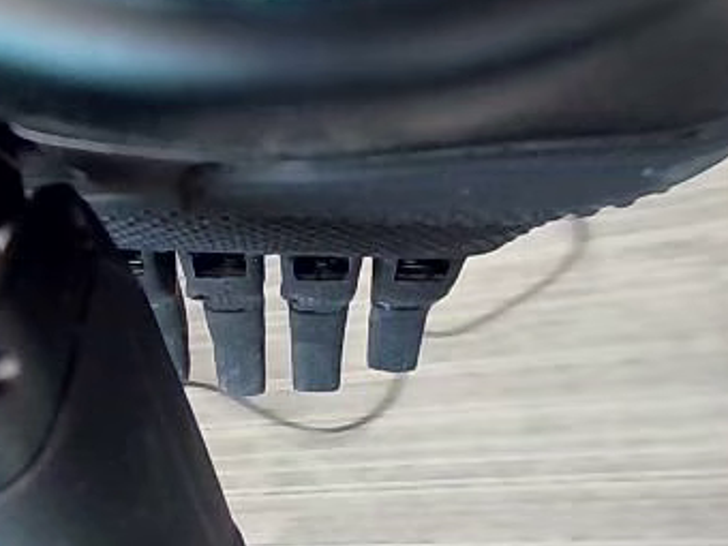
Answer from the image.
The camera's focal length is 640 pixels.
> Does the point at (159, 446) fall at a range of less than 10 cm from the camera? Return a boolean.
true
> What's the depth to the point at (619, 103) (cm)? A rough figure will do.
6 cm
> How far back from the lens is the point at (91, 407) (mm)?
54 mm
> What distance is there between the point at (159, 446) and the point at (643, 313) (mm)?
628 mm
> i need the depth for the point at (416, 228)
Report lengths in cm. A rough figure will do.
9 cm
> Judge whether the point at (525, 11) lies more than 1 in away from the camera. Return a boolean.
true
